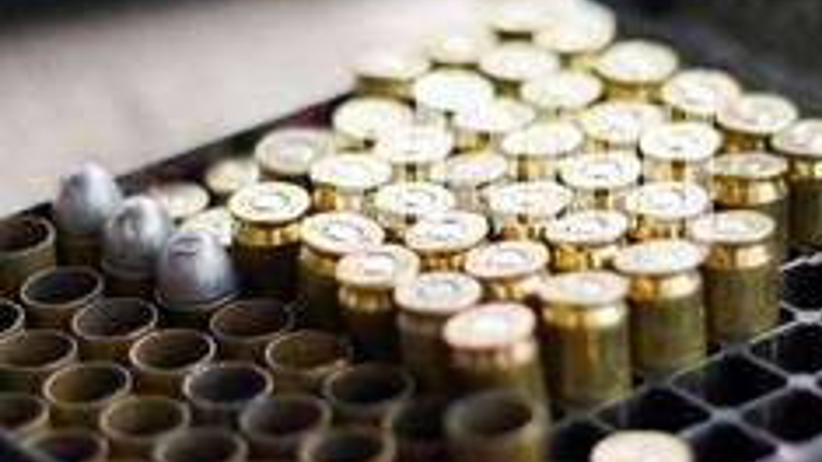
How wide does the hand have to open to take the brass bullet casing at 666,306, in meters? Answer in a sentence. Width-wise, the brass bullet casing at 666,306 comes in at 0.010 m.
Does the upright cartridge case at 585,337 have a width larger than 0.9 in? nope
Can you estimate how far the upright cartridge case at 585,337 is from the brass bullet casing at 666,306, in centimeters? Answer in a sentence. Between the brass bullet casing at 666,306 and the upright cartridge case at 585,337, the distance is 1.4 cm.
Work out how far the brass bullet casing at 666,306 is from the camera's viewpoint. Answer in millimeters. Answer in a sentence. From the viewpoint of this photo, the brass bullet casing at 666,306 is 470 mm away.
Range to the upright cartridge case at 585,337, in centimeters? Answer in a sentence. The estimated depth of the upright cartridge case at 585,337 from the camera is 46.2 cm.
